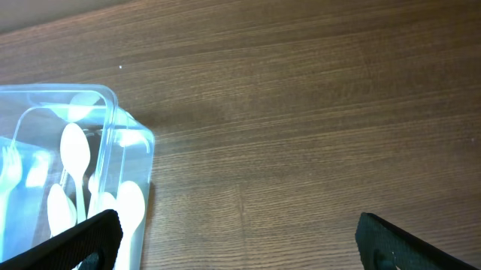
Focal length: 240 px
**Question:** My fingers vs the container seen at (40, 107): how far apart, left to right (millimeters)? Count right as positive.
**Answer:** -200

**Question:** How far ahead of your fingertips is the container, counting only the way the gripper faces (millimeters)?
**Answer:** 159

